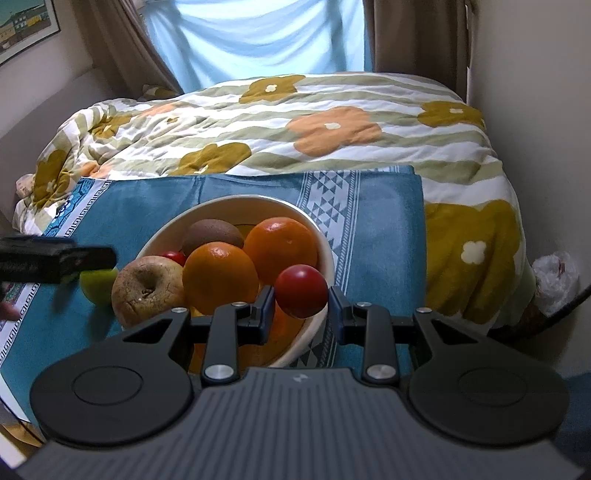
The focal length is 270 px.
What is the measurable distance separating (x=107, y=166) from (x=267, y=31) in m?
1.099

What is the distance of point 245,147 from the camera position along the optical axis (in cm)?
79.0

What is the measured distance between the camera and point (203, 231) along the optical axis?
0.256 meters

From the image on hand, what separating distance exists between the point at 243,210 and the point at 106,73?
1.930m

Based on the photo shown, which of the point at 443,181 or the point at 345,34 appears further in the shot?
the point at 345,34

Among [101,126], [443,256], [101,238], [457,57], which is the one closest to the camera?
[101,238]

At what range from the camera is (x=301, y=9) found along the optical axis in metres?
1.133

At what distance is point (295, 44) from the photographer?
1.296 metres

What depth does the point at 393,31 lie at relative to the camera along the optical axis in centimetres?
99.9

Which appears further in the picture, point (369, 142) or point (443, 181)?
point (369, 142)

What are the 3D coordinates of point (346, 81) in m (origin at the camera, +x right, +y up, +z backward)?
(0.195, 0.593, -1.003)

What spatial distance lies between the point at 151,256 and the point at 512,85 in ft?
3.565

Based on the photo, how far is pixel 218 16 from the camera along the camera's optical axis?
1.197m

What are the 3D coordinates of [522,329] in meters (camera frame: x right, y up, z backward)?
(0.538, -0.249, -0.465)

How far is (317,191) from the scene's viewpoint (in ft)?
1.075

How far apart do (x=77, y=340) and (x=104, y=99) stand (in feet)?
5.919

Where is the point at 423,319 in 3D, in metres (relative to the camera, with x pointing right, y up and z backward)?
(0.042, -0.031, -0.083)

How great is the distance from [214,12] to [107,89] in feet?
2.903

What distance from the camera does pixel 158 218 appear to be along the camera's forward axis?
34.5 centimetres

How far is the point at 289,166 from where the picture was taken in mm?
722

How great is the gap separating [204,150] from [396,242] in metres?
0.748

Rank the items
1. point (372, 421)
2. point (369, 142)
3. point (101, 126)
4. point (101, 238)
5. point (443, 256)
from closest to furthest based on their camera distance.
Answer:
point (372, 421), point (101, 238), point (443, 256), point (369, 142), point (101, 126)

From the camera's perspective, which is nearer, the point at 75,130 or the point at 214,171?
the point at 214,171
